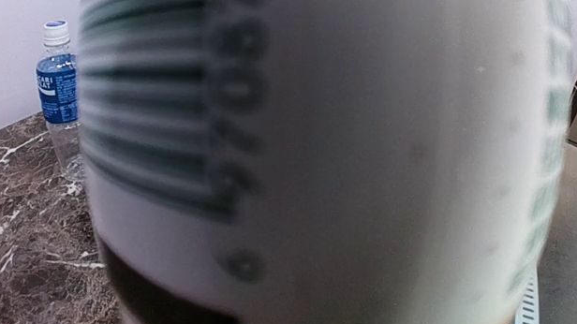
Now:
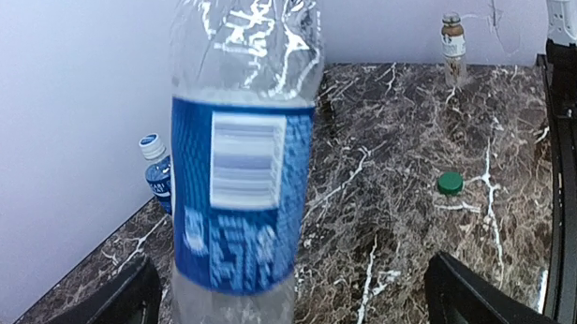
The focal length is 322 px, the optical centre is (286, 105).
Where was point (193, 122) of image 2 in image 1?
moved
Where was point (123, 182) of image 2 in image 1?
[13, 83]
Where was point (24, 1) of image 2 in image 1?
out of view
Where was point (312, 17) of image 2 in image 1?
moved
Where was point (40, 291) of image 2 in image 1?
out of view
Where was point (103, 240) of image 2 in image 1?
out of view
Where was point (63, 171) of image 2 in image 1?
out of view
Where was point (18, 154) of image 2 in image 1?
out of view
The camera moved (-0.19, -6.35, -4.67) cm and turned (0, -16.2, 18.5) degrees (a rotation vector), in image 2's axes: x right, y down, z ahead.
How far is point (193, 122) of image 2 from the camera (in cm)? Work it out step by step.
Same point in image 1: it moved, so can't triangulate
Estimated depth ≈ 10.2 cm
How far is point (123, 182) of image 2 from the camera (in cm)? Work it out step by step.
Same point in image 1: (13, 83)
Lens distortion: too large to triangulate
Estimated depth ≈ 61.1 cm
